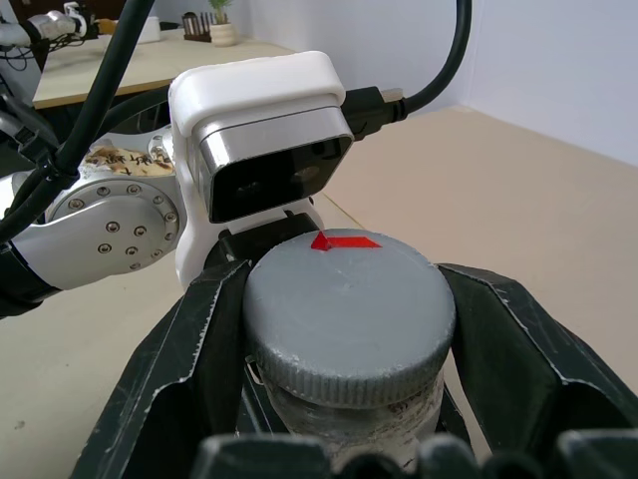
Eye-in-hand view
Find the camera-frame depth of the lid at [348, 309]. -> About 8.5 centimetres
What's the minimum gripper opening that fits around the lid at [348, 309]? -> About 4.5 centimetres
